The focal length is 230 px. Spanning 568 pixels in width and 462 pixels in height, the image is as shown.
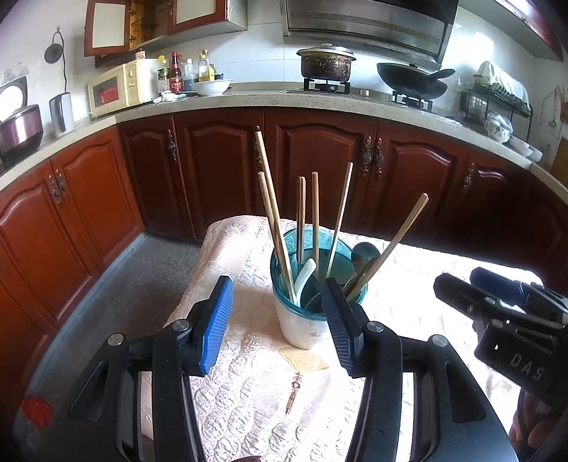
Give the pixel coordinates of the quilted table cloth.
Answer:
[250,398]

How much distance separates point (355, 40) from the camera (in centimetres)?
85.7

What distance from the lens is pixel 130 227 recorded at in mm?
1132

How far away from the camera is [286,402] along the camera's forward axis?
236mm

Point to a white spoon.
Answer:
(305, 274)

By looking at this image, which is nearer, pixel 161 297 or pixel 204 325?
pixel 204 325

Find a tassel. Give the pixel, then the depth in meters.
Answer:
[305, 365], 0.284 meters

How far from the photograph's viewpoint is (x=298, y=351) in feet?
0.99

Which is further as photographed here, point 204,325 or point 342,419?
point 342,419

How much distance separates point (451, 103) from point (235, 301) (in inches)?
59.55

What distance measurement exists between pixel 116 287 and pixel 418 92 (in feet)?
5.72

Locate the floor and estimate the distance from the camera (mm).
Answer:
(131, 283), 1011 mm

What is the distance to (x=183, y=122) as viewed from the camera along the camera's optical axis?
80.5cm

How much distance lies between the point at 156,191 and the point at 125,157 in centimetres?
27.3

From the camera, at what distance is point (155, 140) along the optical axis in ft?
2.85

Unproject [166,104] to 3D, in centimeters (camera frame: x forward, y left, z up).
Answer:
(75.4, 48.4, 52.7)

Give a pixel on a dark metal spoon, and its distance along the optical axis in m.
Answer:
(364,255), 0.261 m

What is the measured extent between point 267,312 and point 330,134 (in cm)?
64.0

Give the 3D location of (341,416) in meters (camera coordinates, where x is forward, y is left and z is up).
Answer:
(0.217, -0.077, -0.241)

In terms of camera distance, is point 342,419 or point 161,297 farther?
point 161,297

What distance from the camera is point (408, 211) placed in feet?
2.74

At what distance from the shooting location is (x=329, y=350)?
0.995 feet
